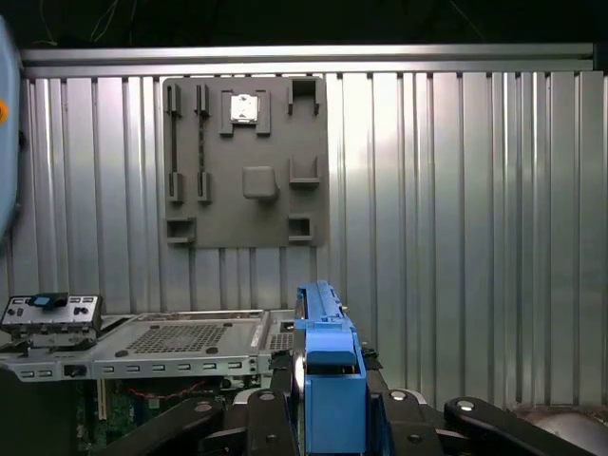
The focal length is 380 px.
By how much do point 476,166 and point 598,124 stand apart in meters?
0.176

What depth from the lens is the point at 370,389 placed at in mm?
125

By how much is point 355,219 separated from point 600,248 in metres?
0.337

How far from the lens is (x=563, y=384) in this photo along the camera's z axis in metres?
0.508

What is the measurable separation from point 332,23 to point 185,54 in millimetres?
970

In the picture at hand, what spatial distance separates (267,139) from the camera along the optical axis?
0.479m

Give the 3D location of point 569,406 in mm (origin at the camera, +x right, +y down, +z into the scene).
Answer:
(364, 238, 510)

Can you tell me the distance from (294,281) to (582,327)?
0.399m

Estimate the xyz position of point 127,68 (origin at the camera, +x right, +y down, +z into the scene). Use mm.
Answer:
(-227, -211, 480)

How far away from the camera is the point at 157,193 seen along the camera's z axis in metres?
0.488

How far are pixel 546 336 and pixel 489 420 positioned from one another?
0.503 meters

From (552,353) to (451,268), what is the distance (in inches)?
7.27

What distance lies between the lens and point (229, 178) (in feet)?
1.580

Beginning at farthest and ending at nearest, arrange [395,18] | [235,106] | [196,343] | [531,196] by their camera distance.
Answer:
[395,18], [531,196], [235,106], [196,343]

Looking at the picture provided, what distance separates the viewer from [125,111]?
0.482 m

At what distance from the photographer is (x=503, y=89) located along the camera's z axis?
0.494m

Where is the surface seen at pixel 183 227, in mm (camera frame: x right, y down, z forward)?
(-149, -6, 466)

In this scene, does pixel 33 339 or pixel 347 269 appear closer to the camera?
pixel 33 339

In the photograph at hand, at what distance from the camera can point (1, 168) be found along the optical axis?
445 millimetres

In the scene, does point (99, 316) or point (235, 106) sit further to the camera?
point (235, 106)

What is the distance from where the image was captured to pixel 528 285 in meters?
0.502

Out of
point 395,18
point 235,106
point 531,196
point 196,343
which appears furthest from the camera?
point 395,18

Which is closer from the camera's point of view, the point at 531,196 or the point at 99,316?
the point at 99,316
